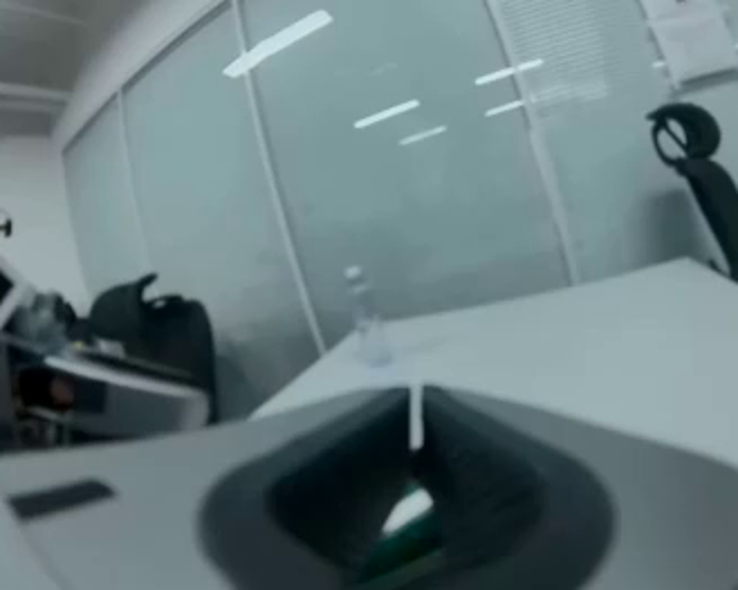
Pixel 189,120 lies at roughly 1.56 m from the camera.
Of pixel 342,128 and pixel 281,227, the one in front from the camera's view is pixel 342,128.
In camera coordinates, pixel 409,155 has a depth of 1.16 m.
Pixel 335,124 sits 1.24 m from the camera.
